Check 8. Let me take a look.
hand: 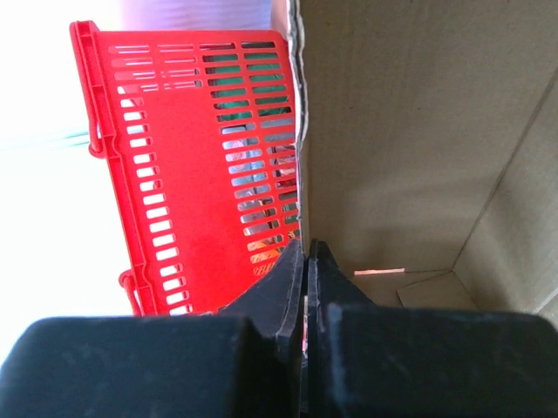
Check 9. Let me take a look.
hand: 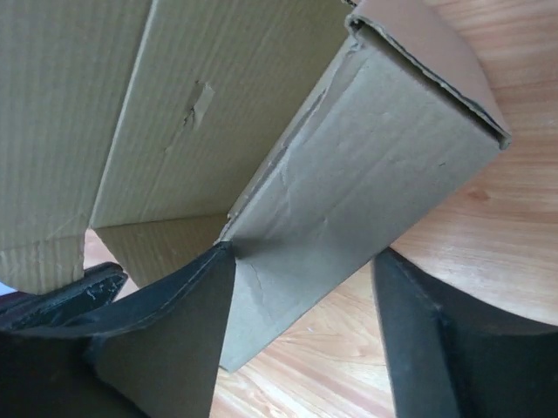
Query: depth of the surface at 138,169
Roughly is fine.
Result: roughly 19 cm
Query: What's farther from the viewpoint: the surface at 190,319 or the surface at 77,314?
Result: the surface at 77,314
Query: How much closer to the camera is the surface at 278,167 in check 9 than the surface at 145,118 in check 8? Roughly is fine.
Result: 30 cm
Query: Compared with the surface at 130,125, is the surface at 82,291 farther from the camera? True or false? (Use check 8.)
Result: true
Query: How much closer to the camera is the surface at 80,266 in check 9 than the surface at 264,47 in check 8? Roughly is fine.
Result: 26 cm
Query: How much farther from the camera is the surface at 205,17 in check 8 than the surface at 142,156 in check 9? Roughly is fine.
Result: 39 cm
